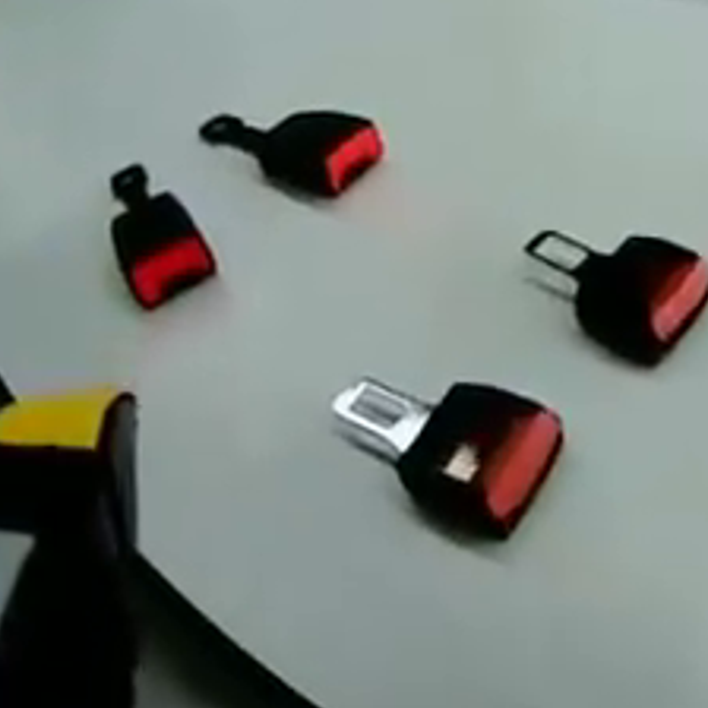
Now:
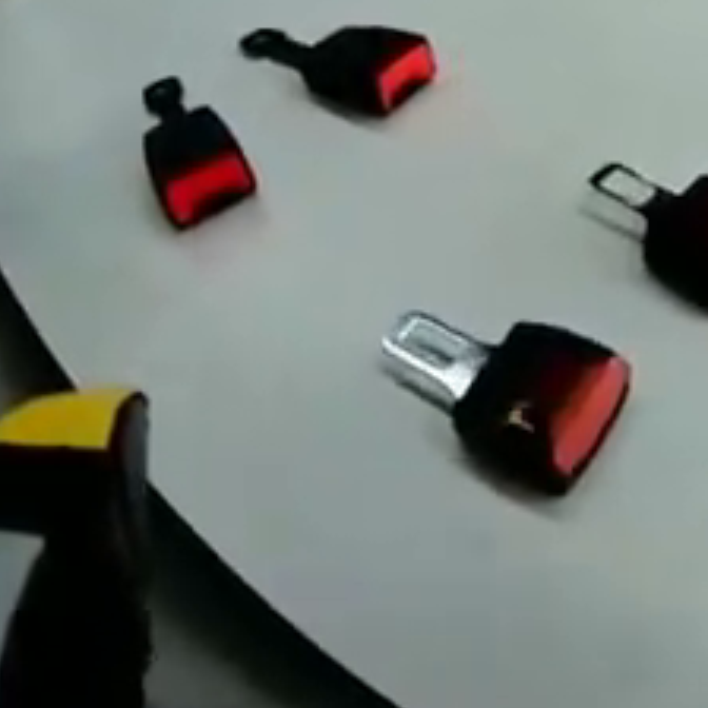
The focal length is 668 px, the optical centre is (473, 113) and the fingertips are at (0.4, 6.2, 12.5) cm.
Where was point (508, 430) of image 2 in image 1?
[445, 481]
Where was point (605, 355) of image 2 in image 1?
[534, 409]
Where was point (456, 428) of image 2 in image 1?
[402, 481]
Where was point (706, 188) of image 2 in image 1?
[634, 248]
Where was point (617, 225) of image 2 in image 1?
[552, 288]
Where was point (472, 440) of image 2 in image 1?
[417, 492]
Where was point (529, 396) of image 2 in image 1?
[464, 450]
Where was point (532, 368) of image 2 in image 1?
[467, 424]
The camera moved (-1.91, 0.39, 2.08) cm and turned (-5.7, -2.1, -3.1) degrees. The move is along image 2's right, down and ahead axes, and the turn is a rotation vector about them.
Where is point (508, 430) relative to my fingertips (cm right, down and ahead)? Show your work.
In image 1: (445, 481)
Lens distortion: too large to triangulate
Depth by eye ≈ 19.6 cm
Right of the camera ≈ 1.1 cm
Down from the camera ≈ 10.1 cm
Offset = (right, down, depth) - fingertips = (1.1, 10.1, 19.6) - (0.4, 6.2, 12.5) = (0.7, 3.9, 7.1) cm
If I closed now, would that point be between the fingertips? no
